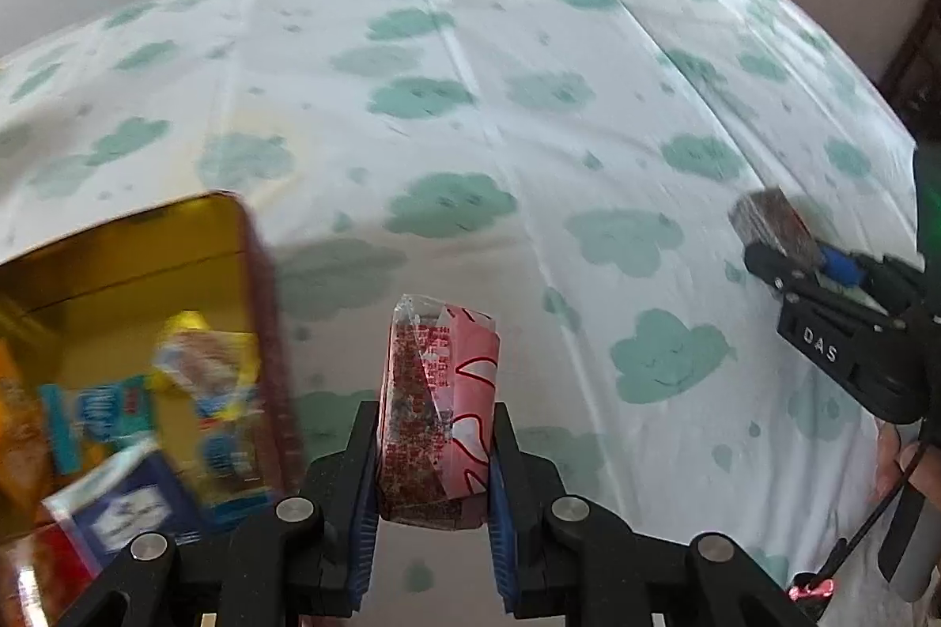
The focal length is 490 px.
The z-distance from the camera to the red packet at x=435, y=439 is 3.9 inches.
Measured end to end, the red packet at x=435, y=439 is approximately 1.9 inches.
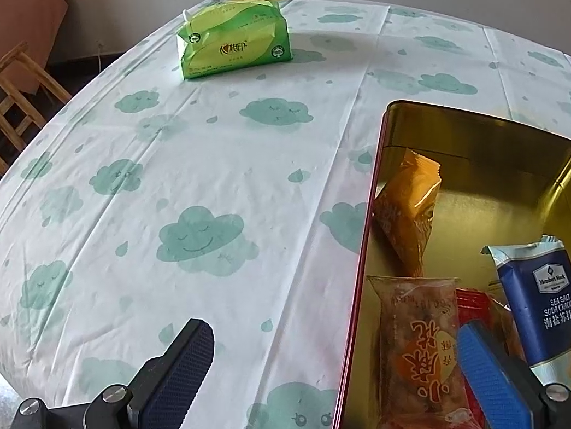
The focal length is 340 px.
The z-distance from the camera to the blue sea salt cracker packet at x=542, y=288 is 6.2 inches.
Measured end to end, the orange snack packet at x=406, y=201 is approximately 2.5 inches.
